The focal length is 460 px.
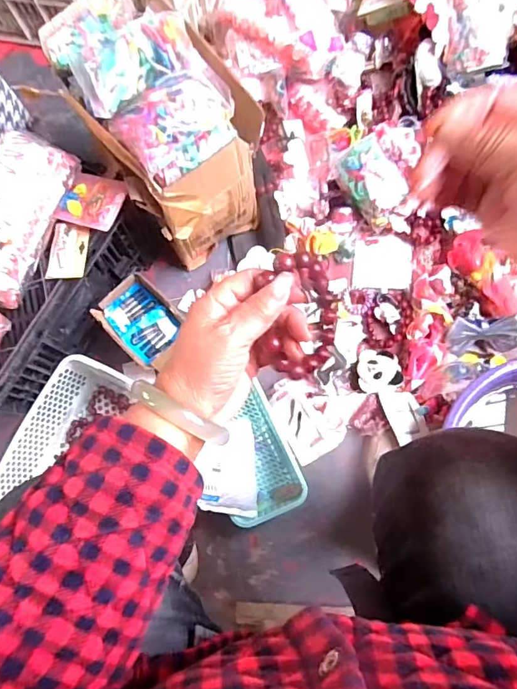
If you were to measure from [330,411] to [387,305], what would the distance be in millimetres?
206

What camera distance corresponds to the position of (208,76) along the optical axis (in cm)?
62.4

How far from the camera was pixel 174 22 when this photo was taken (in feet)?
1.957

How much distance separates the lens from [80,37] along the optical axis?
656mm

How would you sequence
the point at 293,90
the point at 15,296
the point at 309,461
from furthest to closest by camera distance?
1. the point at 293,90
2. the point at 309,461
3. the point at 15,296

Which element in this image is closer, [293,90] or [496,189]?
[496,189]

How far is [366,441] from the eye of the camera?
0.761 metres

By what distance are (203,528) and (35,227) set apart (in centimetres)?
51.1

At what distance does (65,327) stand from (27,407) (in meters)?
0.142

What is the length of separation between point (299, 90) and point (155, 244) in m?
0.409

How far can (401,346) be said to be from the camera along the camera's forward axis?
80.7 cm

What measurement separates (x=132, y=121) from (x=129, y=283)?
24.4 centimetres

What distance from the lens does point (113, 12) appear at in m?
0.667

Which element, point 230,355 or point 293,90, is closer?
point 230,355

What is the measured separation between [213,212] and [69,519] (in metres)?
0.536

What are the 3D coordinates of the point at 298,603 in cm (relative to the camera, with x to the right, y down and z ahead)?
(6.4, 41.1, 70.4)

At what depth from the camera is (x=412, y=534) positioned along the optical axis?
34.3cm

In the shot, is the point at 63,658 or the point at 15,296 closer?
the point at 63,658

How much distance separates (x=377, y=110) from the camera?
0.880m

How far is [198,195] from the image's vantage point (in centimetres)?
64.9

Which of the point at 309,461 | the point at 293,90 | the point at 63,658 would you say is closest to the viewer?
the point at 63,658

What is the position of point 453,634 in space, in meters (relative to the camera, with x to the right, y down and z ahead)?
(0.109, 0.163, 0.253)

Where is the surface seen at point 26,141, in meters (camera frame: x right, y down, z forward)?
(-0.310, -0.268, 0.626)
